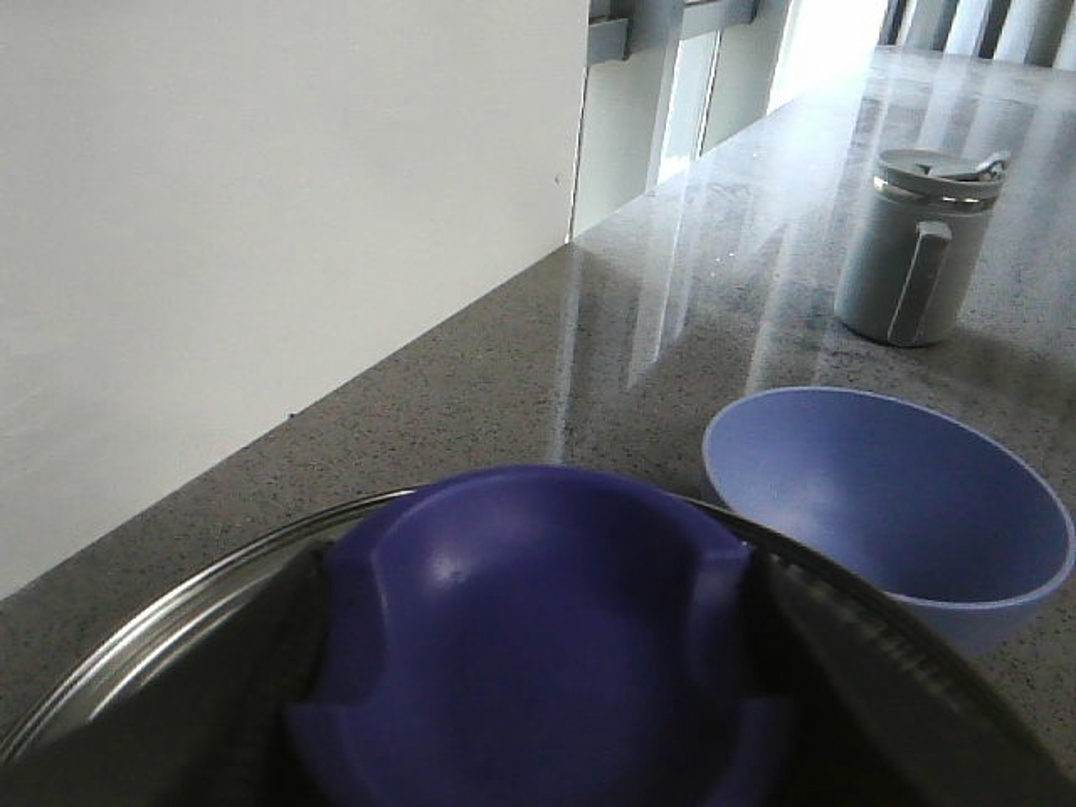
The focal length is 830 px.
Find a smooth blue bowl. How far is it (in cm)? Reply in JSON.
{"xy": [532, 646], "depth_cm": 10.9}
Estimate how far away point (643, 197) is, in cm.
85.9
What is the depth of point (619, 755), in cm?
9.8
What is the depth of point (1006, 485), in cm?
35.8
